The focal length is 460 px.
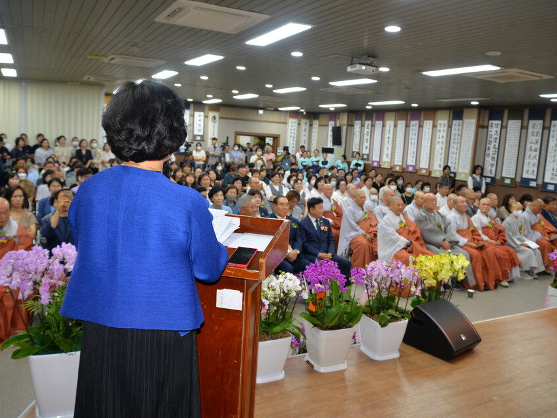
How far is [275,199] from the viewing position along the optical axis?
5328 millimetres

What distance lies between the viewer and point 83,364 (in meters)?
1.30

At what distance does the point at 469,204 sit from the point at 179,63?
5453 mm

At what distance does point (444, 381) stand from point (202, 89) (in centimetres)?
1038

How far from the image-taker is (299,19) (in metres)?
4.61

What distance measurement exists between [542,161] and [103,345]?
11.2 metres

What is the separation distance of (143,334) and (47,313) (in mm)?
991

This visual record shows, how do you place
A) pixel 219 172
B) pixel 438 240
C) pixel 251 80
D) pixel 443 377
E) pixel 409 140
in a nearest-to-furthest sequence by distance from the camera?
pixel 443 377 < pixel 438 240 < pixel 251 80 < pixel 219 172 < pixel 409 140

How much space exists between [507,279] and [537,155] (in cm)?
510

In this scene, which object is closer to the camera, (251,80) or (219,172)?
(251,80)

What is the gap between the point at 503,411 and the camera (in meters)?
2.31

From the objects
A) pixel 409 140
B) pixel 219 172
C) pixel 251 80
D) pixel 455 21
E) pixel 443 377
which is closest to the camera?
pixel 443 377

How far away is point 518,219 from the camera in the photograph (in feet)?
23.6

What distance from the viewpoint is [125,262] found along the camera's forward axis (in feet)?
3.81

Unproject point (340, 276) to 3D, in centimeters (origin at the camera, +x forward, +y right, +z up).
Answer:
(257, 34, -37)

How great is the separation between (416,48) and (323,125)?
12045 millimetres

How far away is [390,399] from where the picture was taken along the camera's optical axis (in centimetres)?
235

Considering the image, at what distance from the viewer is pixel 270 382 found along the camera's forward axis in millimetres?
2391

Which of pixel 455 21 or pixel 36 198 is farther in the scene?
pixel 36 198

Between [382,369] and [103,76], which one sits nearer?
[382,369]

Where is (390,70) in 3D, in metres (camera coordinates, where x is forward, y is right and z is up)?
(7.11, 1.71, 2.13)

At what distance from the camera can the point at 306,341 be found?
8.69 ft

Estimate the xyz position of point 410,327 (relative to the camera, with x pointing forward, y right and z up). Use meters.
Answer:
(3.02, 0.86, -0.77)
